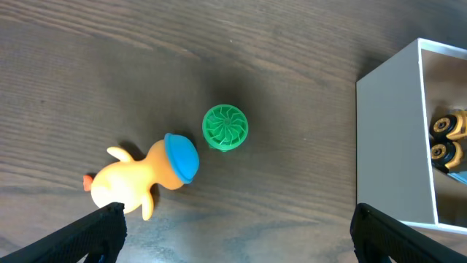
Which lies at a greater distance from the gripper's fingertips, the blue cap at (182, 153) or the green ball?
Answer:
the green ball
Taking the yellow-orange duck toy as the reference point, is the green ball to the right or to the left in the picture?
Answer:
right
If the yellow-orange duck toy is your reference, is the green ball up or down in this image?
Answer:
up
